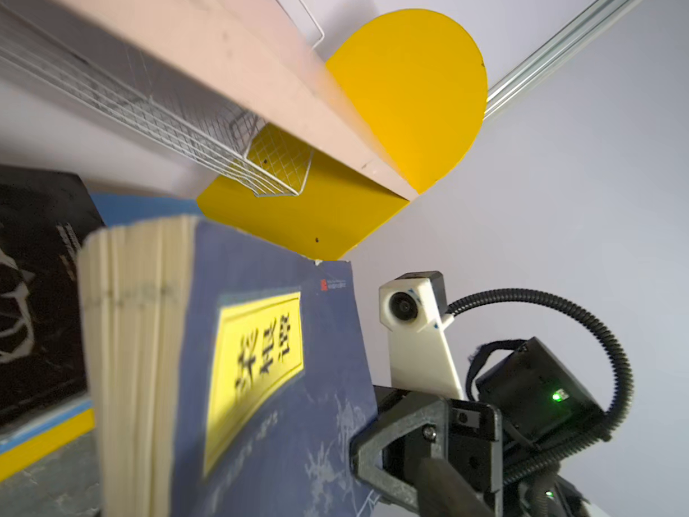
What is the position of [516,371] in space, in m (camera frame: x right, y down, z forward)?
(0.125, 0.080, 0.307)

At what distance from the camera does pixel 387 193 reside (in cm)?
48.5

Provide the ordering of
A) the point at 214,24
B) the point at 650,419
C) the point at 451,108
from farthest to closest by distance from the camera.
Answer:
the point at 650,419, the point at 451,108, the point at 214,24

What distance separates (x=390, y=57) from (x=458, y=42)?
0.073 m

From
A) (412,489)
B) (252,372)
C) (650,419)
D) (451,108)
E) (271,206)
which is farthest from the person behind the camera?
(650,419)

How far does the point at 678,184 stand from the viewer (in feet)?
2.379

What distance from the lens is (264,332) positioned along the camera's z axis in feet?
0.364

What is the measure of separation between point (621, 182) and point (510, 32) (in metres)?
0.314

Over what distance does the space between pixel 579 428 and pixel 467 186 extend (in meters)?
0.600

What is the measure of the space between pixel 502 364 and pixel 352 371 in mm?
163

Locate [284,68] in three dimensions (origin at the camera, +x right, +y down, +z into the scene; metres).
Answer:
(-0.013, -0.038, 0.082)

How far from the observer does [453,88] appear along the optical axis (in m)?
0.455

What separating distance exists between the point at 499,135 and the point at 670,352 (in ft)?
1.476

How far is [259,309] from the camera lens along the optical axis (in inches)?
4.19

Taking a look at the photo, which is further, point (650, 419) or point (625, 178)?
point (625, 178)

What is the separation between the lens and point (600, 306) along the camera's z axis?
29.15 inches

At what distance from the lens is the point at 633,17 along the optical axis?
0.769 meters

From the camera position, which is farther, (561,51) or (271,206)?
(561,51)

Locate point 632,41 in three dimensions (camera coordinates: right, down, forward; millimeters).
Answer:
(495, -357, 767)

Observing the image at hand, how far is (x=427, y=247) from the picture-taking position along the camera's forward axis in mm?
850

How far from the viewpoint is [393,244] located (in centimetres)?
87.5

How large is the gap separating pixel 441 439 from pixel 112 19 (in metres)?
0.252

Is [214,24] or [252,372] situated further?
[252,372]
